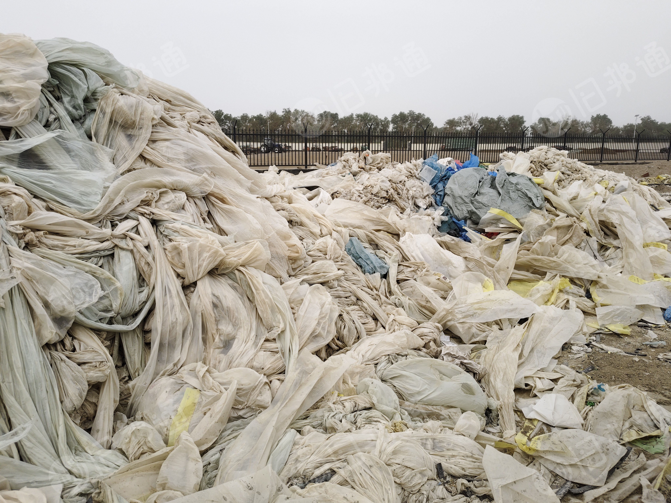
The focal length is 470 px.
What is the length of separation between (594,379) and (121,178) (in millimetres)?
3339

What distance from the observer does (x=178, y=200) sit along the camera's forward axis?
301 centimetres

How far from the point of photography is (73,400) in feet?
6.81

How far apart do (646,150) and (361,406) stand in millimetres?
23918

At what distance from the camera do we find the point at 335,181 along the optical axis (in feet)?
24.0

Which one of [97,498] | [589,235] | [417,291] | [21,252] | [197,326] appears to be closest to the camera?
[97,498]

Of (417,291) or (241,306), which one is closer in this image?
(241,306)

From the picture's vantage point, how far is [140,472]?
1905 millimetres

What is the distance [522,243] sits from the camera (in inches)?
202

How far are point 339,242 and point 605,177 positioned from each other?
5812mm

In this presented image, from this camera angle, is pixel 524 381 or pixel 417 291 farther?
pixel 417 291

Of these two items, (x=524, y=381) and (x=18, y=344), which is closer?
(x=18, y=344)

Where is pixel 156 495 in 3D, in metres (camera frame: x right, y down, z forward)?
(-0.69, 0.95, 1.81)

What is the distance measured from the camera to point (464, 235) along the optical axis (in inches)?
230

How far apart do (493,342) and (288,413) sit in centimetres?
173

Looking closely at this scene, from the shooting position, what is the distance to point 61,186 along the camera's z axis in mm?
2641

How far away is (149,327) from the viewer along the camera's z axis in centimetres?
250

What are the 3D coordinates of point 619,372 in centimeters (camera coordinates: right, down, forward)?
(201, 86, 330)

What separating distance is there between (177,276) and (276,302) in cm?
58

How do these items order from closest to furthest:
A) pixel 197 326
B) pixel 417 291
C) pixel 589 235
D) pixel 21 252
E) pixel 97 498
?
pixel 97 498
pixel 21 252
pixel 197 326
pixel 417 291
pixel 589 235

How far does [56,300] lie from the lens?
84.7 inches

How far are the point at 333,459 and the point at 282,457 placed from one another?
0.74ft

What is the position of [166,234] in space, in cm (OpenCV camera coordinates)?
(-101, -10, 277)
